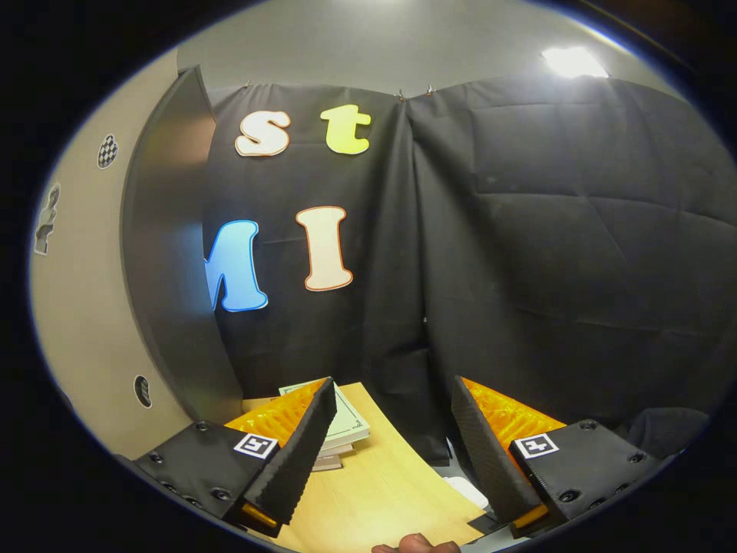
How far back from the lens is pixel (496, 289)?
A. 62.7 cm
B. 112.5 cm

A.

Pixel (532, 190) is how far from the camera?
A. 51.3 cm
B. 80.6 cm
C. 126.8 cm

A.

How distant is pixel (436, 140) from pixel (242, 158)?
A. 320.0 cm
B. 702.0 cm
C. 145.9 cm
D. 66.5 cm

D.

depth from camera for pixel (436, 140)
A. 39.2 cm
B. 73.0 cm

B.

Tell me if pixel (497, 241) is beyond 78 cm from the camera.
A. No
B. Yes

A.

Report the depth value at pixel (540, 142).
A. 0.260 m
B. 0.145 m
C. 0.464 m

C.

